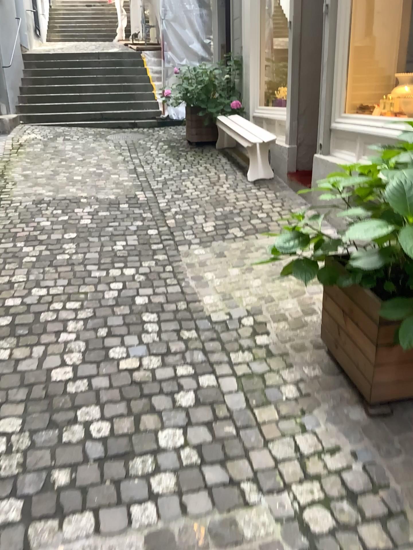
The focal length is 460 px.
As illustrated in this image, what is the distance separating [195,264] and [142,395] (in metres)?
1.40

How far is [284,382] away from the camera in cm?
218

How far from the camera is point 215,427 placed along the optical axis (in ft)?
6.36

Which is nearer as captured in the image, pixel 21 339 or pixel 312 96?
pixel 21 339

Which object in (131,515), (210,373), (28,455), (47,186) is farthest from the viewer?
(47,186)

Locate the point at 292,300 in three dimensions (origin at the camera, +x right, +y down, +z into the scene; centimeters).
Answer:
(54, 20, 286)

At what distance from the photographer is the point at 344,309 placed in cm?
204

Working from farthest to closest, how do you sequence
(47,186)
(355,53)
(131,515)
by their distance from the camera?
(47,186), (355,53), (131,515)

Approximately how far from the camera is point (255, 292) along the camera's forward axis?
297 cm

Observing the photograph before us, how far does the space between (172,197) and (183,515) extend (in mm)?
3436

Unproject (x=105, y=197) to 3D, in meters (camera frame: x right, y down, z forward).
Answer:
(-0.99, -0.71, 4.55)

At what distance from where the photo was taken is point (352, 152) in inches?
140

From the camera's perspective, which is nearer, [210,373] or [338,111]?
[210,373]

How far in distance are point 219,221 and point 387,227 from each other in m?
2.69

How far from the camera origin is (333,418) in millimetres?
1950

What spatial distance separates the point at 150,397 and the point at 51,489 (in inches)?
22.9

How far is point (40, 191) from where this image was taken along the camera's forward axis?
184 inches

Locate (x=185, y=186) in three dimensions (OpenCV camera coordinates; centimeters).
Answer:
(-22, -89, 497)

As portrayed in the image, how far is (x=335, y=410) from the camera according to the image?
1.99 meters

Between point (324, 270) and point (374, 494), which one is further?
point (324, 270)

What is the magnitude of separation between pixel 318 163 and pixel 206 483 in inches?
119

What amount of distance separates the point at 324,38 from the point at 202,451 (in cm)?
336

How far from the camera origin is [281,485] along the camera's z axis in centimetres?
169
